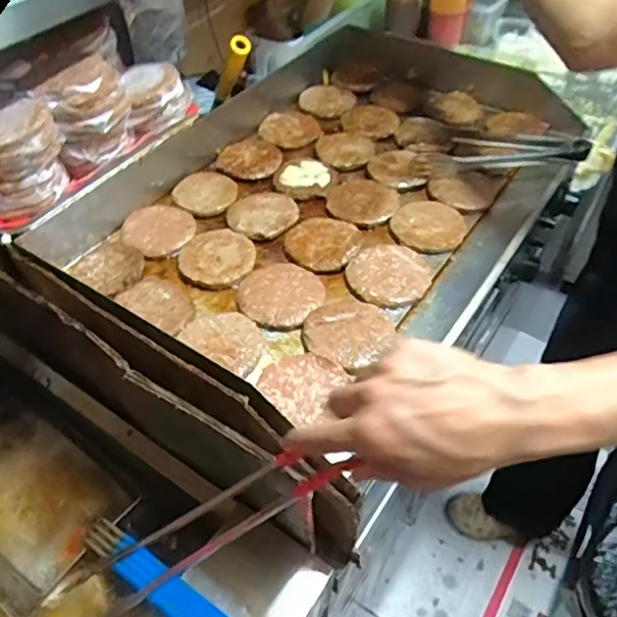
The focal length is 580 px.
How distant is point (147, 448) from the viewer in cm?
64.4

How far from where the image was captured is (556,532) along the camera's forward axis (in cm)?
136.3

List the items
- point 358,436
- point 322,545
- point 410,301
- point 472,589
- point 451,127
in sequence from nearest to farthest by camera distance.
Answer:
point 358,436
point 322,545
point 410,301
point 451,127
point 472,589

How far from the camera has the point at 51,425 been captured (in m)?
0.741

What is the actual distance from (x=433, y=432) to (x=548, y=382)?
0.235 ft

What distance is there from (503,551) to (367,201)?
0.975m

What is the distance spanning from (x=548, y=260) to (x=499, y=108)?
83.7 centimetres

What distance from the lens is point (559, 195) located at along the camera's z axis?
91.2 cm

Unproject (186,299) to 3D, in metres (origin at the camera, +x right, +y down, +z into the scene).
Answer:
(-0.146, -0.011, 0.689)

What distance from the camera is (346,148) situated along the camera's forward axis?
0.879 m

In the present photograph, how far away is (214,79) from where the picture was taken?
0.907 meters

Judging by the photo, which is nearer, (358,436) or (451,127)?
(358,436)

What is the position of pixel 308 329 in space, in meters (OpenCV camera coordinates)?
(0.000, 0.024, 0.653)

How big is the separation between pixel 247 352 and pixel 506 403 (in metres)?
0.352

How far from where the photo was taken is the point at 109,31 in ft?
2.503

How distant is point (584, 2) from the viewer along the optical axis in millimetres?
595

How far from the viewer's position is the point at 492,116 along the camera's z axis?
94.4 cm

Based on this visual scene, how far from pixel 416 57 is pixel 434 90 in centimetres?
6.5

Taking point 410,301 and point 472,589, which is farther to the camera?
point 472,589

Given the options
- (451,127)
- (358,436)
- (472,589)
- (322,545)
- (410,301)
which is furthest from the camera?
(472,589)

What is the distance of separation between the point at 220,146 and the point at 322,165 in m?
0.164

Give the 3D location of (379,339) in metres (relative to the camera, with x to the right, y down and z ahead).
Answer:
(0.079, 0.034, 0.646)

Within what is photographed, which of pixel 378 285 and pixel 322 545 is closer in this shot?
pixel 322 545
